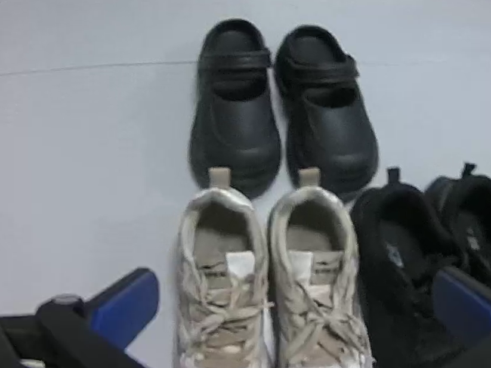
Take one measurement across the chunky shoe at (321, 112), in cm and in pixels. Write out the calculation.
Real span ≈ 9.7 cm
Opposite edges: (289, 116), (364, 107)
Span in pixels = sqrt((364 - 289)^2 + (116 - 107)^2) = 76 px
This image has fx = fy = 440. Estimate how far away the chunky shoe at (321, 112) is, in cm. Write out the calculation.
Depth = focal length * real span / span in pixels = 440 * 9.7 / 76 = 56.2 cm
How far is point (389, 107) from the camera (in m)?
0.642
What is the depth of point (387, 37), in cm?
70.1
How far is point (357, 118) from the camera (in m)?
0.547
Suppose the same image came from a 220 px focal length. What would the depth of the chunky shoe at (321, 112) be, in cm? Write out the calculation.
Depth = focal length * real span / span in pixels = 220 * 9.7 / 76 = 28.1 cm
